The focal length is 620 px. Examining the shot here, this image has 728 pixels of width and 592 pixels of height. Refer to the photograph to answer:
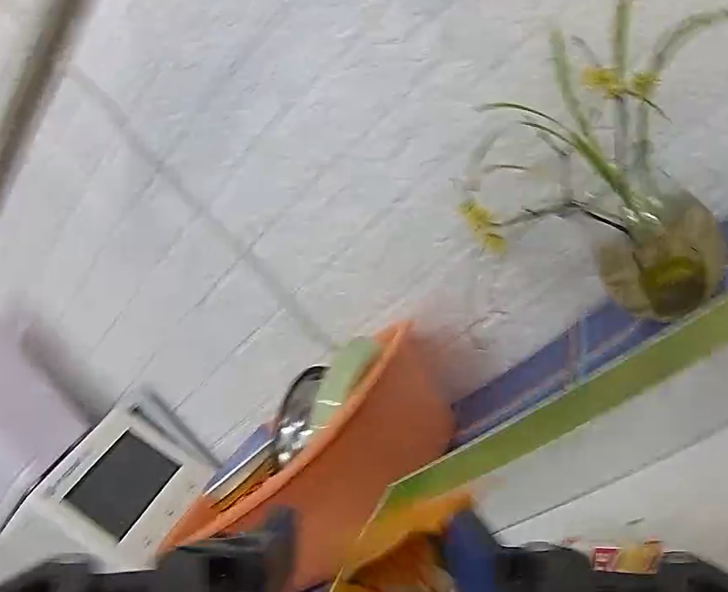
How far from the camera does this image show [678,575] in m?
0.076

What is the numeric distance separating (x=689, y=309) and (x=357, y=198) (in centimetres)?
33.5

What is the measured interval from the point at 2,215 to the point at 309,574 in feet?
2.234

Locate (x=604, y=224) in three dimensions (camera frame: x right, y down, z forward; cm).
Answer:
(18.3, -5.8, 46.0)

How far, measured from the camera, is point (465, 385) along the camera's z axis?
0.671m

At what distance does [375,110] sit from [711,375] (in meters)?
0.406

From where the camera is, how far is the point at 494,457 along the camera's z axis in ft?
1.162

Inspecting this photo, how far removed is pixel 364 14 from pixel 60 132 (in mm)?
422

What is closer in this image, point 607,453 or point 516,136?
point 607,453

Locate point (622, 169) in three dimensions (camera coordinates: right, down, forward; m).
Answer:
(0.186, -0.095, 0.428)

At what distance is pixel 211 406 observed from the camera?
2.686 feet

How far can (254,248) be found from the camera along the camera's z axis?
697mm

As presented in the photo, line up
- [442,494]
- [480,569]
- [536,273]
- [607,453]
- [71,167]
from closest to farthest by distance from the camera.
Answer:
[480,569]
[607,453]
[442,494]
[536,273]
[71,167]

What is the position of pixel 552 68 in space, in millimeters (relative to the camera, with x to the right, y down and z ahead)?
(162, -202, 513)

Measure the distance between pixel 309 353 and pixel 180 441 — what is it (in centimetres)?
26.6

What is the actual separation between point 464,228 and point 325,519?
301 mm

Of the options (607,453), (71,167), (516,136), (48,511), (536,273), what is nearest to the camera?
(607,453)

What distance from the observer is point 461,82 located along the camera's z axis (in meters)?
0.547

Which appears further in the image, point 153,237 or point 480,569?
point 153,237

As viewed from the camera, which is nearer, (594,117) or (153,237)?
(594,117)

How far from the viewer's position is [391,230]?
2.068 feet

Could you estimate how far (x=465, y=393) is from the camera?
673 millimetres

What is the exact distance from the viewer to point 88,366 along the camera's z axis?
87.7cm
